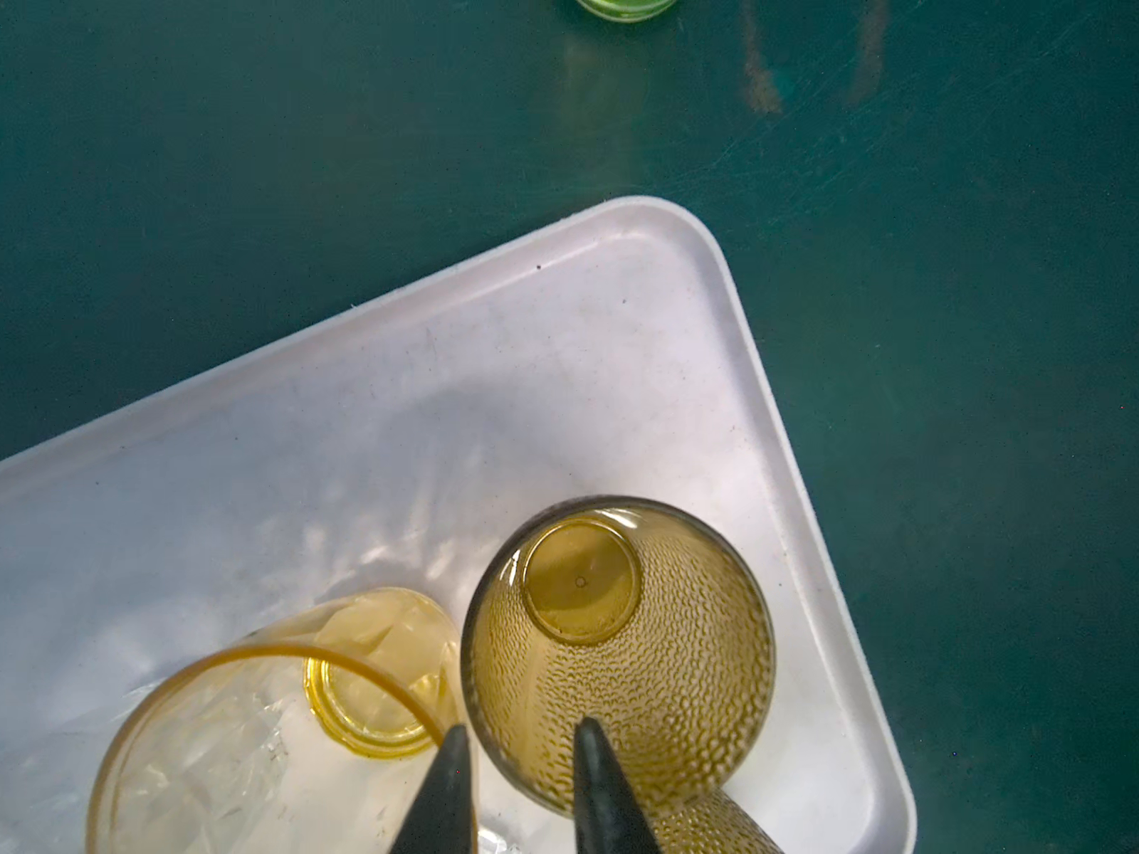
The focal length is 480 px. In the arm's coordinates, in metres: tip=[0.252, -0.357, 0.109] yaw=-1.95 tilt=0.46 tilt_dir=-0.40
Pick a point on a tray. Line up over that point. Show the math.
Tray: at (510, 414)
Going straight down, the gripper lands at: (512, 609)
Offset right in the picture: about -0.001 m
Offset up in the picture: about 0.071 m
Picture right, in the arm's axes = (cos(yaw), sin(yaw)) = (cos(-1.95), sin(-1.95)) = (-0.370, -0.929)
Picture up, in the arm's axes = (-sin(yaw), cos(yaw)) = (0.929, -0.370)
Move = offset right * picture right + offset up * picture up = -0.001 * (-0.370, -0.929) + 0.071 * (0.929, -0.370) = (0.066, -0.025) m
Target = tip + move = (0.252, -0.357) + (0.066, -0.025) = (0.318, -0.382) m
Distance to move = sqrt(0.066^2 + (-0.025)^2) = 0.071 m
Lined up to begin with (within 0.02 m)? 0.071 >= 0.02, so no
